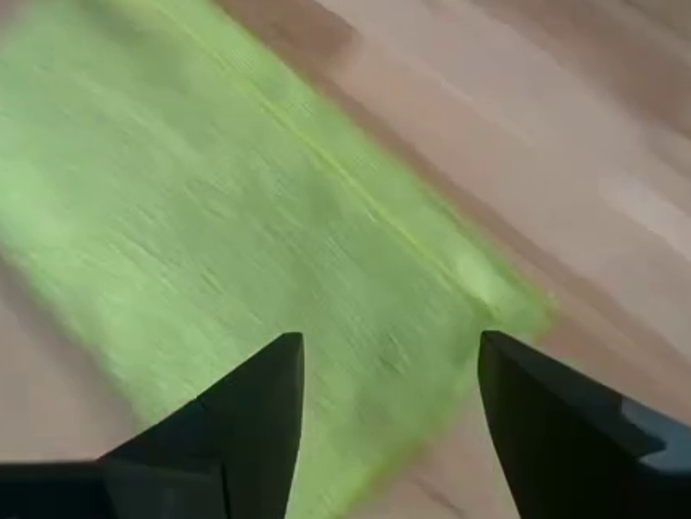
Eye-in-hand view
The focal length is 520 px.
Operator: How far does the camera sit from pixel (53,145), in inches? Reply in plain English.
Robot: From the viewpoint of this photo, pixel (53,145) is 10.3 inches away.
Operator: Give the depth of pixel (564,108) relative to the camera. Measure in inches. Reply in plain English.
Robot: From the lens, pixel (564,108) is about 9.5 inches away.
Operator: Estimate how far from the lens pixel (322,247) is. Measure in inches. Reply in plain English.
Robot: From the lens, pixel (322,247) is about 9.3 inches away.
